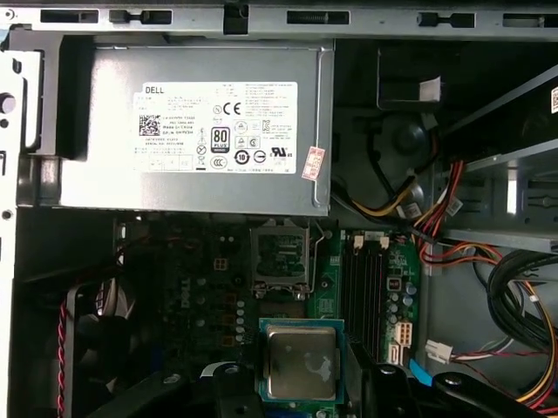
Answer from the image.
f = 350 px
**Question:** Panning which way, right or left, would be sensible if you want the grey metal power-supply box located at (x=192, y=131) centred in the shot?
**Answer:** left

**Question:** Suppose a robot must pull the grey metal power-supply box located at (x=192, y=131), not push it, so it ends up further off-centre in the image. Which side of the grey metal power-supply box located at (x=192, y=131) should the gripper hold, right or left?
**Answer:** left

